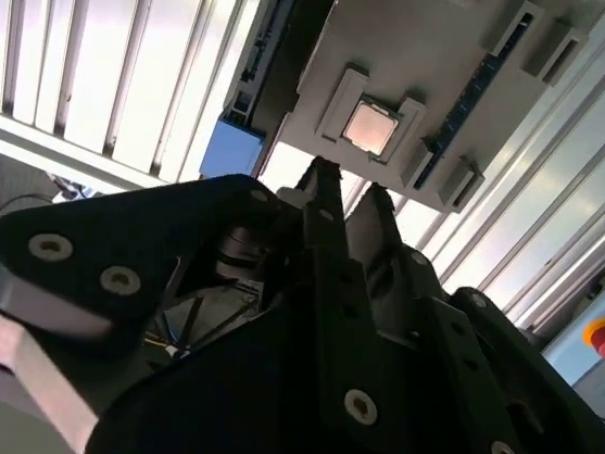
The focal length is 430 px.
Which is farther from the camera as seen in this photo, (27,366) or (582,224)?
(582,224)

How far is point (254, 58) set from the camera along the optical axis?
16.4 centimetres

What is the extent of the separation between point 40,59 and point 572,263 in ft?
1.57

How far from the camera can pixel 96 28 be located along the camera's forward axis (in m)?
0.31

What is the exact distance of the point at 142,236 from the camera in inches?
3.24

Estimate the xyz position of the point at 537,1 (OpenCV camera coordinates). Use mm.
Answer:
(152, -146, 269)

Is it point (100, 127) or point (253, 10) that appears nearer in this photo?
point (253, 10)

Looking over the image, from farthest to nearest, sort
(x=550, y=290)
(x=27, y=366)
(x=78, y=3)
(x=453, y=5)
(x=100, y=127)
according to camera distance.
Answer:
(x=550, y=290) → (x=100, y=127) → (x=78, y=3) → (x=453, y=5) → (x=27, y=366)

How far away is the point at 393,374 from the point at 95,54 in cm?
32.9

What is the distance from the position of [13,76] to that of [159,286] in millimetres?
351

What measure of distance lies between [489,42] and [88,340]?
298 millimetres

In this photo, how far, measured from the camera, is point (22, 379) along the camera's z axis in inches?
2.71

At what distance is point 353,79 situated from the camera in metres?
0.30

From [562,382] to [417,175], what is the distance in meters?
0.24

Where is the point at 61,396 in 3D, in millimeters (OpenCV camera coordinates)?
(-35, 25, 64)

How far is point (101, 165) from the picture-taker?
0.37 m

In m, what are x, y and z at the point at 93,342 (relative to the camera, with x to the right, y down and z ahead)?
(-0.032, 0.018, 0.066)

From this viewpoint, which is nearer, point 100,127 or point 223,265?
point 223,265

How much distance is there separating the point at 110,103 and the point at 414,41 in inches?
9.17

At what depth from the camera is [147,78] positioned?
1.067ft

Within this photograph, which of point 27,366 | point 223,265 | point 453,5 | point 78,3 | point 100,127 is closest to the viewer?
point 27,366

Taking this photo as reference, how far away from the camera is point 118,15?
0.30 m

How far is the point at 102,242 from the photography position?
7.7cm
